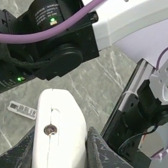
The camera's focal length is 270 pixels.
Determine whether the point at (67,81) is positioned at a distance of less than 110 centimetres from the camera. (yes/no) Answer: yes
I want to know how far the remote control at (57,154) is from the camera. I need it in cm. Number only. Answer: 9.3
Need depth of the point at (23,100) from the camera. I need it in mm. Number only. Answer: 537
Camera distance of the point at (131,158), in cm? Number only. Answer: 58.1
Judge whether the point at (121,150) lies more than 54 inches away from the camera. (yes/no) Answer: no
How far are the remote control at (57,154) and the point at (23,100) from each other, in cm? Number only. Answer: 45.7
